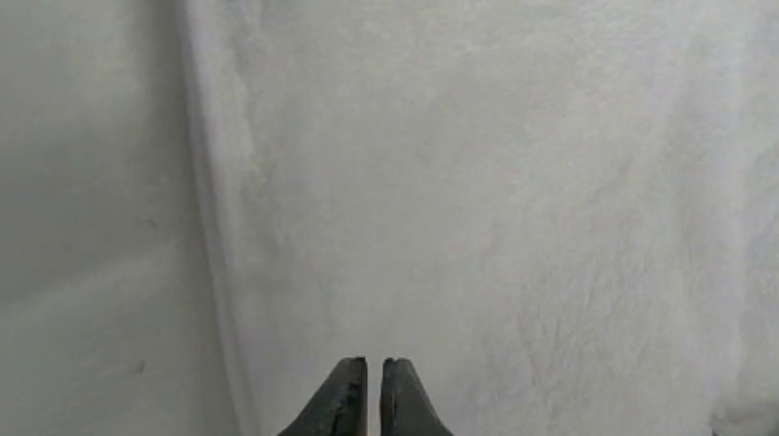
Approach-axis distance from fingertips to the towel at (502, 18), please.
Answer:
10.7 cm
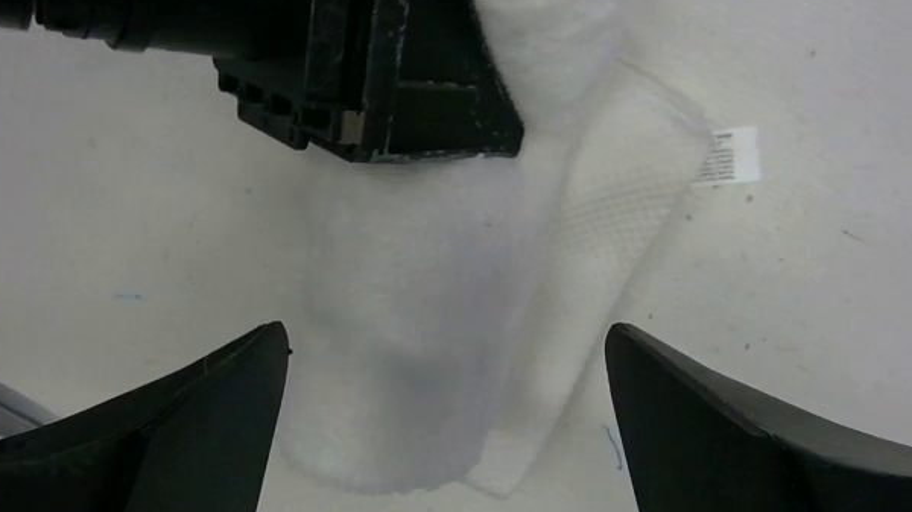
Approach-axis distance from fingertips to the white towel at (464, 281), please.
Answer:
4.9 cm
